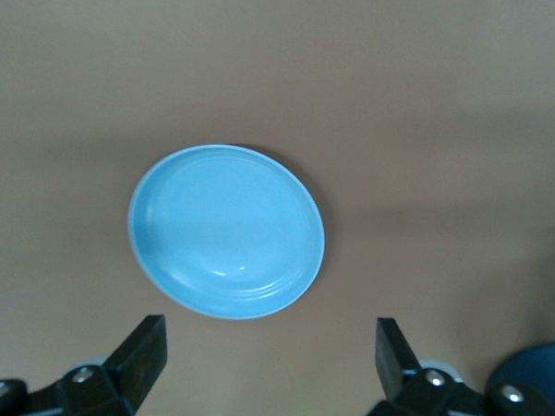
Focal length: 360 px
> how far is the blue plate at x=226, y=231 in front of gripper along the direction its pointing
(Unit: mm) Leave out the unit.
217
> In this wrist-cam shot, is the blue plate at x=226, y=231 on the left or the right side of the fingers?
left
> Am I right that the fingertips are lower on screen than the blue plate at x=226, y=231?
yes
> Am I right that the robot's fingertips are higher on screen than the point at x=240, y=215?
no
